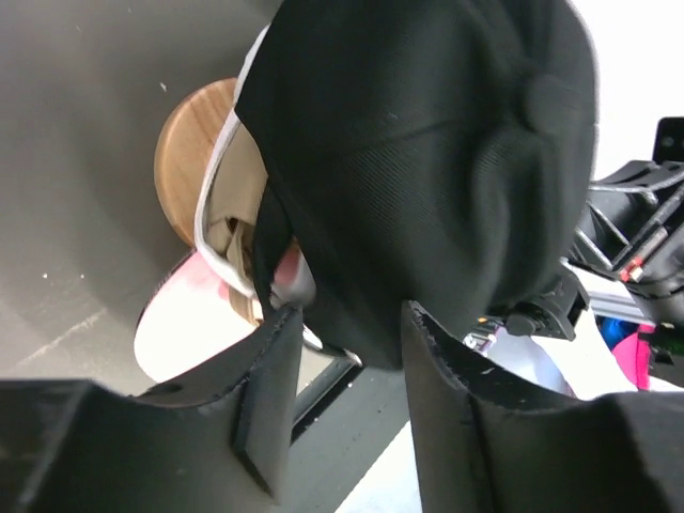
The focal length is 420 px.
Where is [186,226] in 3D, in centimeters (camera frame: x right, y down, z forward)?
(-12.1, -2.3, 31.3)

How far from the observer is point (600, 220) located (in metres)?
0.317

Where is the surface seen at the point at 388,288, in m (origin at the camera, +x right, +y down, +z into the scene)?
(0.015, 0.011, 0.151)

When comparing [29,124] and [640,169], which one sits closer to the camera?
[29,124]

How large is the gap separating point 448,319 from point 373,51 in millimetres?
96

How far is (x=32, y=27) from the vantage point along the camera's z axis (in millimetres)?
256

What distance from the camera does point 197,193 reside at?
0.314 meters

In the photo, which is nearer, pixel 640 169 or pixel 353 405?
pixel 640 169

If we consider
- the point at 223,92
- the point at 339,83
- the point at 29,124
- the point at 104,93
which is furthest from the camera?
the point at 223,92

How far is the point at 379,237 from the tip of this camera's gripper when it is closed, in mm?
29

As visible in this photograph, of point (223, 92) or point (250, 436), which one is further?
point (223, 92)

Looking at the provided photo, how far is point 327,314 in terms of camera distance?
17.0cm

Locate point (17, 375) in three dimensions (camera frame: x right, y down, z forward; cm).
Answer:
(-21.7, 7.8, 27.2)

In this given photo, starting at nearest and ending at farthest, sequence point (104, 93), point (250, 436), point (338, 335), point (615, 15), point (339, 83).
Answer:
1. point (250, 436)
2. point (339, 83)
3. point (338, 335)
4. point (104, 93)
5. point (615, 15)

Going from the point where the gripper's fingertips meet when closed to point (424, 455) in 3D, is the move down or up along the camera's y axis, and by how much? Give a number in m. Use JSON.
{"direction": "down", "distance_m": 0.026}

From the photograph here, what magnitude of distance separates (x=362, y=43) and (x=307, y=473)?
0.430 m

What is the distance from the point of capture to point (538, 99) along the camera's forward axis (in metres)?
0.130

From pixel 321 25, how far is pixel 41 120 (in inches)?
8.97

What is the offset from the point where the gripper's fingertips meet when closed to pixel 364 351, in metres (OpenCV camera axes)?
(0.006, 0.021, 0.029)

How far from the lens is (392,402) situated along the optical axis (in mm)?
512

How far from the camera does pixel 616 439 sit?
0.031 meters

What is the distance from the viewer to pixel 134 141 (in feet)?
0.984

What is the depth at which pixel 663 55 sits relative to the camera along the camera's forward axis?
0.539 metres

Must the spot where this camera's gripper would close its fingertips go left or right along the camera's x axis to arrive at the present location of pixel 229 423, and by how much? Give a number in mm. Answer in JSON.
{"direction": "left", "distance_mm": 19}

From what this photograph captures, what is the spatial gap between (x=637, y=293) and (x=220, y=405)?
404 mm

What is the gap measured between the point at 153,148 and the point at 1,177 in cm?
9.3

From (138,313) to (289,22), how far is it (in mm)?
257
